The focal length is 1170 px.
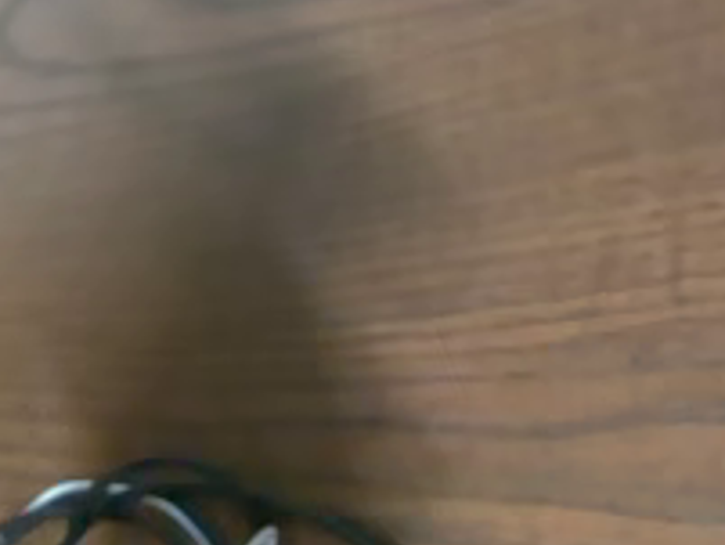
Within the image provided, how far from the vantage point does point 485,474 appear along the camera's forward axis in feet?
1.100

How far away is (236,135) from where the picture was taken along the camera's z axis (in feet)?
1.431

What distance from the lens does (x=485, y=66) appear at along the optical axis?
1.213 feet

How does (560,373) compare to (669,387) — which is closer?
(669,387)

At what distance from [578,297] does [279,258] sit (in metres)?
0.119

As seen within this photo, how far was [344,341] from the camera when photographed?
1.250ft

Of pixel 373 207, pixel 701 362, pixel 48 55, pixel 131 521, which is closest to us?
pixel 701 362

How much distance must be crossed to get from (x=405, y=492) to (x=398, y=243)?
78 millimetres

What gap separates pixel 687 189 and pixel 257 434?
165 millimetres

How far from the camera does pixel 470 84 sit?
372 millimetres

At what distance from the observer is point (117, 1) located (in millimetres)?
502

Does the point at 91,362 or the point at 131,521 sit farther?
the point at 91,362

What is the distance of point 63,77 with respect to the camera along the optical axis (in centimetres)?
51.3

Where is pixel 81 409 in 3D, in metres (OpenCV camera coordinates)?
(-0.102, 0.050, 0.455)

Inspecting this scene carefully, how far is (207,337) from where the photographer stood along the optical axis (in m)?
0.420

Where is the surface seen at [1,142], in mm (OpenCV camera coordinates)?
(-153, -56, 531)

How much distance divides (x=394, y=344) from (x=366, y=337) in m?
0.012

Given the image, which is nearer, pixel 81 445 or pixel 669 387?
pixel 669 387

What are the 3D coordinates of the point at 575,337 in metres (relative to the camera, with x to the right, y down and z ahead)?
(0.061, 0.018, 0.326)

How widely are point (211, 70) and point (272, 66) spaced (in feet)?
0.103

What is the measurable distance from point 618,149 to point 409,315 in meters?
0.084

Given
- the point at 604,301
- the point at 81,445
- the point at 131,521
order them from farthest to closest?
the point at 81,445 → the point at 131,521 → the point at 604,301

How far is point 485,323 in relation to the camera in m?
0.347
